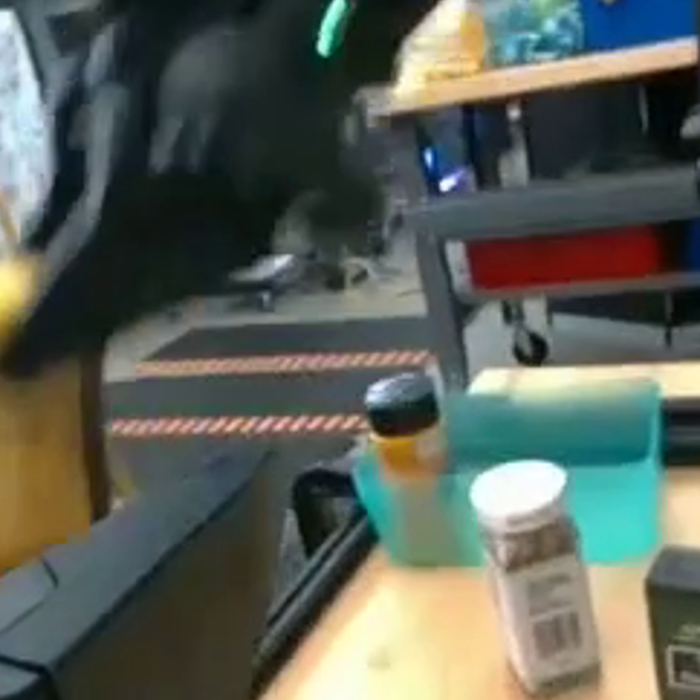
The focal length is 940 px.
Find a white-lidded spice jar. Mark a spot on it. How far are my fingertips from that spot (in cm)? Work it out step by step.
Where the fingertips would meet: pixel (531, 497), depth ≈ 11.0 cm
White-lidded spice jar: pixel (516, 496), depth ≈ 43.5 cm
Ahead = object depth − fingertip depth = 43.5 − 11.0 = 32.5 cm
Right of the fingertips ≈ 2.3 cm
Down from the fingertips ≈ 5.6 cm
Total distance = √(ahead² + right² + down²) = √(32.5² + 2.3² + 5.6²) = 33.1 cm
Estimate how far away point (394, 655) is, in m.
0.513
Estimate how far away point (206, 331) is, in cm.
421.2
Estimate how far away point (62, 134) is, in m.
0.296
